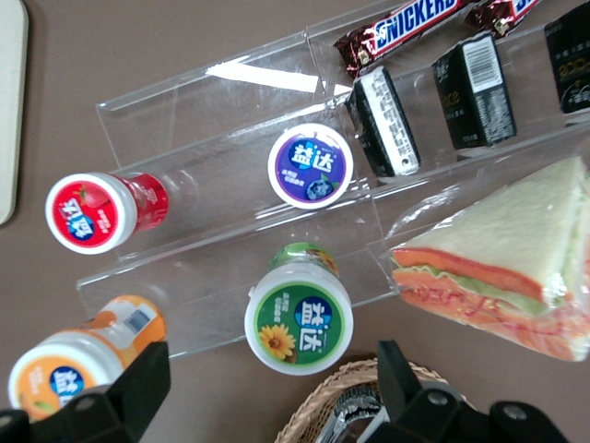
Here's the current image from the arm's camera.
From the viewpoint of this shot, is pixel (533, 357) under 900 millimeters away? Answer yes or no.
yes
What distance separates pixel (23, 102) from the camera? Reply in plain English.
The depth is 392 millimeters.
What distance separates pixel (294, 89) from pixel (469, 248)? Reply in plain English.
About 262 millimeters.
Pixel (294, 89) vs pixel (285, 269): is the first one nearer the camera? Answer yes or no.
no
Would you say pixel (469, 248) or pixel (393, 318) is farther from the camera? Reply in plain English.
Looks like pixel (393, 318).
Let me know the depth of pixel (458, 139). Reply in plain English.
It's 281 millimeters away.
Estimate, in the real 3D scene, the distance from pixel (23, 102) to pixel (285, 269). Reply in plain English.
Approximately 396 millimeters.
